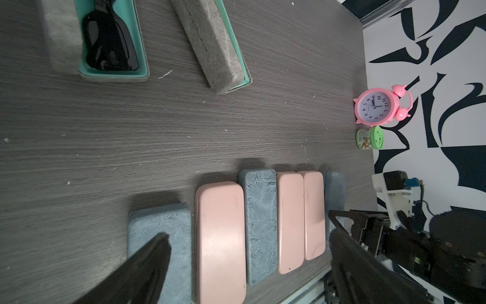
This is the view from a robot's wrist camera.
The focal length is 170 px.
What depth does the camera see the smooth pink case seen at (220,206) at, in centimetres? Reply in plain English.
About 23.1 cm.
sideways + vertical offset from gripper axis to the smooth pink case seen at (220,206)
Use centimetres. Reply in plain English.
Go 3.5 cm to the left and 8.3 cm down.
